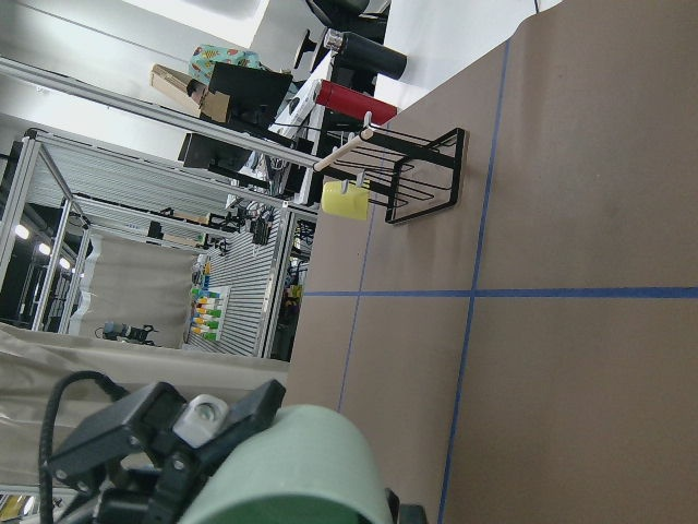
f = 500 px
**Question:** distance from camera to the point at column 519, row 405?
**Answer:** 59.5 cm

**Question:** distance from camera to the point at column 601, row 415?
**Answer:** 49.2 cm

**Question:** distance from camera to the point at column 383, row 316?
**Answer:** 96.6 cm

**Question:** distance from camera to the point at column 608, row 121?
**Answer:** 56.2 cm

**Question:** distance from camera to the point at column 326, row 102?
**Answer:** 131.9 cm

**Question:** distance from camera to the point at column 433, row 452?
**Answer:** 73.0 cm

